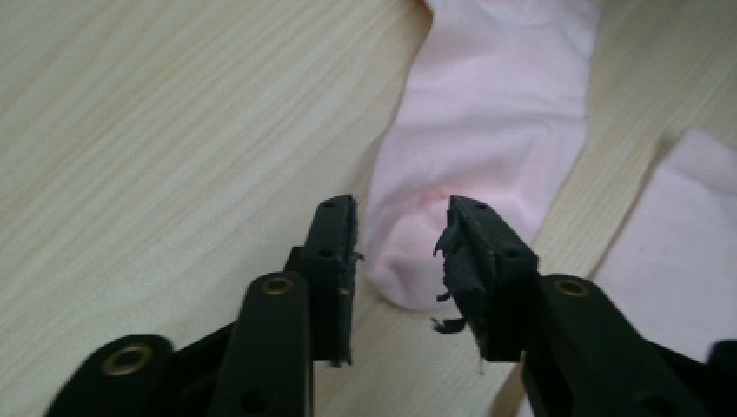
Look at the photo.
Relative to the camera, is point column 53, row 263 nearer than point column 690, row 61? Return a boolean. True
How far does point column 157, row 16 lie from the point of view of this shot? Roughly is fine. ~174 millimetres
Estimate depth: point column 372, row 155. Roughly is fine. ~158 millimetres
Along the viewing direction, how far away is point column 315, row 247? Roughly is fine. ~80 millimetres
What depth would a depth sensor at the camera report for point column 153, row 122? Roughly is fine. ~159 millimetres
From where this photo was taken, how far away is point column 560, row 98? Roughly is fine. ~171 millimetres
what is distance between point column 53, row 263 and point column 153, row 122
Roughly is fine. ~66 millimetres
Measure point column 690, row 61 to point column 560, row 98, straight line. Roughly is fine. ~72 millimetres
